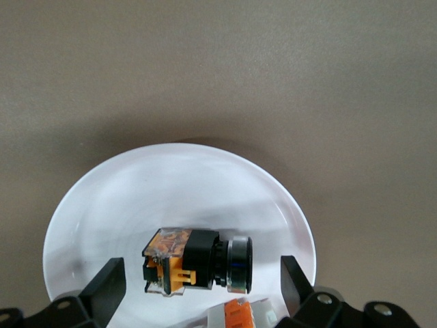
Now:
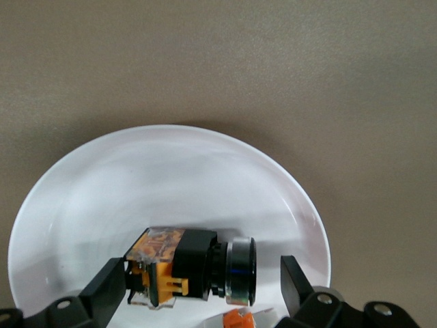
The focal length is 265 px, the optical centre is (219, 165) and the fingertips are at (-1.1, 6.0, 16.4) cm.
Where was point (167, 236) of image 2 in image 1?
[177, 235]
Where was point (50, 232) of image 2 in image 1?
[76, 232]
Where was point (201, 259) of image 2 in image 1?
[206, 254]
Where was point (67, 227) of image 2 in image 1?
[91, 227]
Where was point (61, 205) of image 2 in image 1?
[85, 209]
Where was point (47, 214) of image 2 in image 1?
[74, 216]
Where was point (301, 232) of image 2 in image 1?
[291, 232]
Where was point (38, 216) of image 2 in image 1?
[67, 218]
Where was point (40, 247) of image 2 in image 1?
[68, 244]
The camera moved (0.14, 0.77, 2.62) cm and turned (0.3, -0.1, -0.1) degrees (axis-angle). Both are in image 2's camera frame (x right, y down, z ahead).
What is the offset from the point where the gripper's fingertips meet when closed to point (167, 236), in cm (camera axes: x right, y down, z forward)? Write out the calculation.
Match in image 1: (177, 235)
Lens distortion: small
Without the rotation = (177, 235) rotated by (-0.3, 0.1, 0.1) degrees = (177, 236)
Disparity in x = 177 - 167 = 10 px
Pixels from centre = 177 - 219 = -42 px
Depth = (focal length * move right - pixels from centre * move ahead) / disparity = (265 * 0.14 - (-42) * 2.62) / 10 = (37.1 - (-110.04)) / 10 = 147.14 / 10 = 14.7 cm
Right of the camera = (x - centre x) * depth / focal length = (167 - 219) * 14.7 / 265 = -2.9 cm
Down from the camera = (y - centre y) * depth / focal length = (236 - 165) * 14.7 / 265 = 3.9 cm
Offset = (right, down, depth) - fingertips = (-2.9, 3.9, 14.7) - (-1.1, 6.0, 16.4) = (-1.8, -2.1, -1.7) cm
If I closed now, would that point be between the fingertips? no
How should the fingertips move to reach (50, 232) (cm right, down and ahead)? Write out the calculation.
Match in image 1: (76, 232)
Lens distortion: small
Without the rotation = (76, 232) rotated by (-0.3, 0.1, 0.1) degrees = (76, 233)
Disparity in x = 76 - 50 = 26 px
Pixels from centre = 76 - 219 = -143 px
Depth = (focal length * move right - pixels from centre * move ahead) / disparity = (265 * 0.14 - (-143) * 2.62) / 26 = (37.1 - (-374.66)) / 26 = 411.76 / 26 = 15.8 cm
Right of the camera ~ -10.2 cm
Down from the camera ~ 4.1 cm
Offset = (right, down, depth) - fingertips = (-10.2, 4.1, 15.8) - (-1.1, 6.0, 16.4) = (-9.1, -1.9, -0.6) cm
If I closed now, would that point be between the fingertips? no
